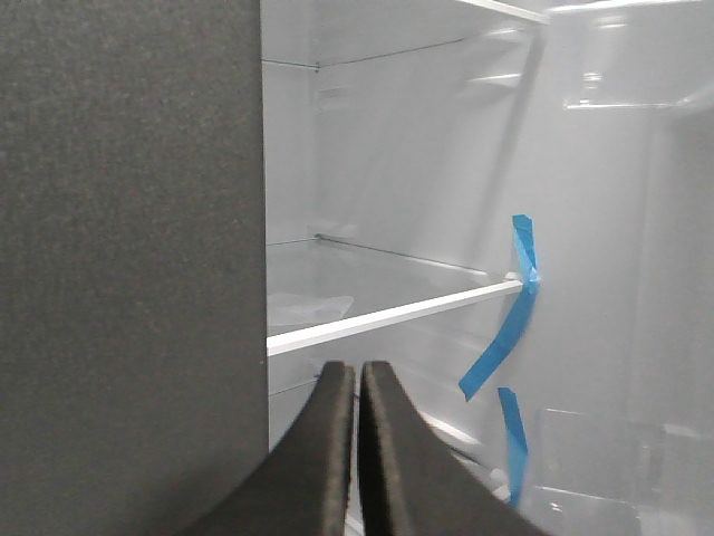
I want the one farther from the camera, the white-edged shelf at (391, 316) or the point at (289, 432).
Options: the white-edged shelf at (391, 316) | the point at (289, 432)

the white-edged shelf at (391, 316)

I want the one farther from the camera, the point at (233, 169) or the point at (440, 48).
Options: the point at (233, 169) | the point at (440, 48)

the point at (440, 48)

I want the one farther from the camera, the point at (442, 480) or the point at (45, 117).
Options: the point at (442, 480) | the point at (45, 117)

the point at (45, 117)

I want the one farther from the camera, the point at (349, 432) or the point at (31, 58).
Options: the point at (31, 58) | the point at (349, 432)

the point at (31, 58)

